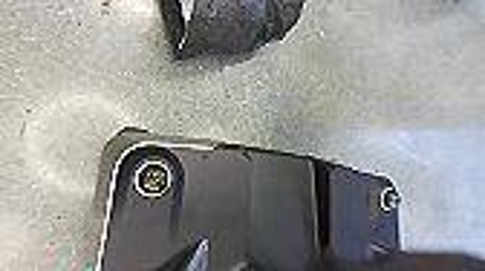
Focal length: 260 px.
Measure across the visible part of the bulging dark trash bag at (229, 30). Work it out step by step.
True size ≈ 30.1 cm
Edges: (168, 30), (287, 30)
Size in pixels = 287 - 168 = 119 px
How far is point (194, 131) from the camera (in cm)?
71.7
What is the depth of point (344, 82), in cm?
98.9
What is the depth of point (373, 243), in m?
0.588
